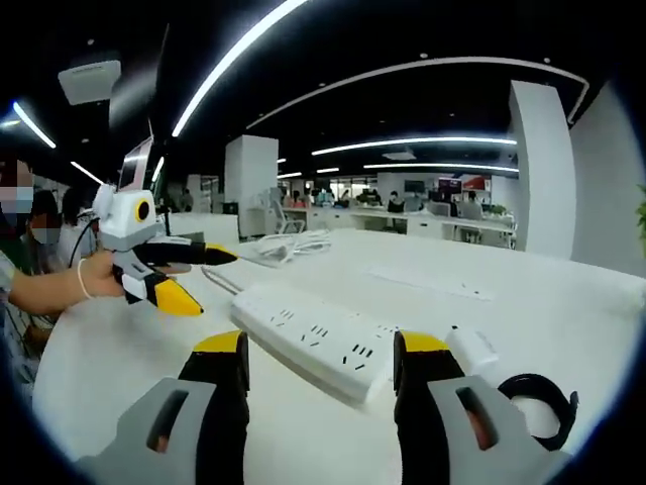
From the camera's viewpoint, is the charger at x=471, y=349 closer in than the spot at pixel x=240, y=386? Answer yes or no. no
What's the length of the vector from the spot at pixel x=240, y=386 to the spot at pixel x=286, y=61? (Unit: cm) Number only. 316.3
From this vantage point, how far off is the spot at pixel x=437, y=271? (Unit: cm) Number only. 41.7
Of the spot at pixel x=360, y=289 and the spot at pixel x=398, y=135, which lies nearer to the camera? spot at pixel x=360, y=289
